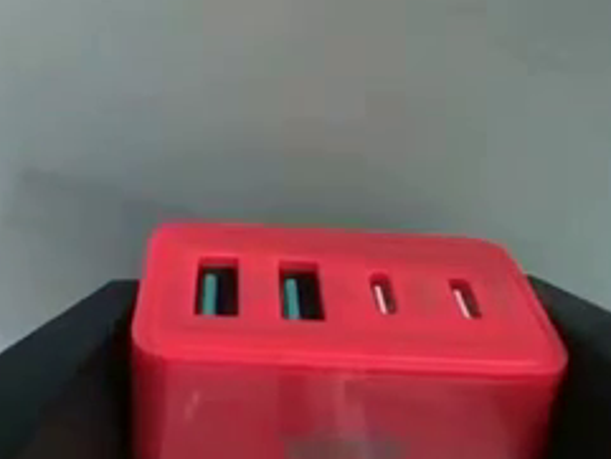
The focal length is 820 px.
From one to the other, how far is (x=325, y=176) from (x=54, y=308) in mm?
42

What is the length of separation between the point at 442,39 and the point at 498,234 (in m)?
0.029

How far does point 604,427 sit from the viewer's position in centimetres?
8.3

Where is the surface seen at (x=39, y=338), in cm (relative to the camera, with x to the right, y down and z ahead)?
(-2.7, 1.1, 8.4)

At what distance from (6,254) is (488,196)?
66 millimetres

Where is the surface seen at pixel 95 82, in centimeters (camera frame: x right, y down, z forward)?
(-2.7, -1.9, 10.3)

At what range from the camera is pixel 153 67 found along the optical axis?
0.337 ft

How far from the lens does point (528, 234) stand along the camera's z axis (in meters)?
0.116

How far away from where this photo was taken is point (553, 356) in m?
0.088

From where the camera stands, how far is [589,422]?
0.284ft

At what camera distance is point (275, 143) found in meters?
0.108

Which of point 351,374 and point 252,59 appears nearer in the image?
point 351,374

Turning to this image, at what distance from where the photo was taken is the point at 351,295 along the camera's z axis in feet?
0.294

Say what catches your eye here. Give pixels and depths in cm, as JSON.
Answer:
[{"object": "red charger block", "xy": [346, 384], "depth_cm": 8.3}]

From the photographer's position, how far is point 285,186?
110mm

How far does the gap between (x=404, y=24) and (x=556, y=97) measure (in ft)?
0.075

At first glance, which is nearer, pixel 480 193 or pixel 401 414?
pixel 401 414
